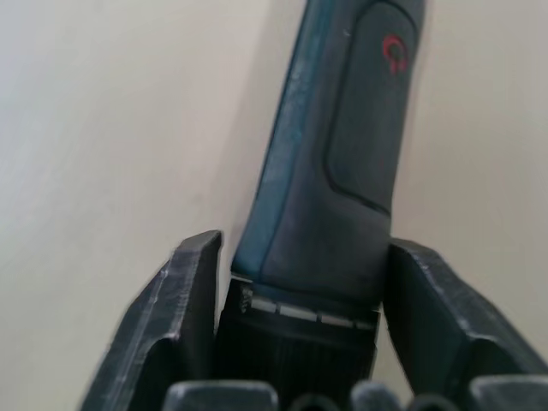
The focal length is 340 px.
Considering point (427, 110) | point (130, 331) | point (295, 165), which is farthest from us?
point (427, 110)

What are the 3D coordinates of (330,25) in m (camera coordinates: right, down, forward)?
(0.014, -0.045, 0.086)

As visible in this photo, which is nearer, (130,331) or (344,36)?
(130,331)

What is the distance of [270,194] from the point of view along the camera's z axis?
3.15 inches

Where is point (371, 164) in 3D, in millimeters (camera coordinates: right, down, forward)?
(24, -9, 85)

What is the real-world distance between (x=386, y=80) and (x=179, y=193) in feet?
0.252

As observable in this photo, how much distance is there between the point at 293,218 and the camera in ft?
0.250

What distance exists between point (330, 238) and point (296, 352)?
2.6 cm

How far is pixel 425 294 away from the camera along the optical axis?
71mm

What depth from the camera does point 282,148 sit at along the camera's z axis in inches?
3.25

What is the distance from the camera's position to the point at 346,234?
0.079 metres

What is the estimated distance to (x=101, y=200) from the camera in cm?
12.2

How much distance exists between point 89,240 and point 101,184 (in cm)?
2.1

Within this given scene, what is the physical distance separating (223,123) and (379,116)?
0.199ft

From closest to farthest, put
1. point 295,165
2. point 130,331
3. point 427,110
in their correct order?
point 130,331 < point 295,165 < point 427,110

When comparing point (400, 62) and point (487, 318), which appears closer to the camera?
point (487, 318)

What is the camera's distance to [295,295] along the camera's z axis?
0.245 feet

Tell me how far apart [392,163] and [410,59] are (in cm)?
3.3

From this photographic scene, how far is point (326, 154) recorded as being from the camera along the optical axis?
8.0 cm

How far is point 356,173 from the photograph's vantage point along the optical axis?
82 millimetres

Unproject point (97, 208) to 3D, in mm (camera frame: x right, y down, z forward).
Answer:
(-65, 3, 121)

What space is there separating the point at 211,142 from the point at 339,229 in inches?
2.60
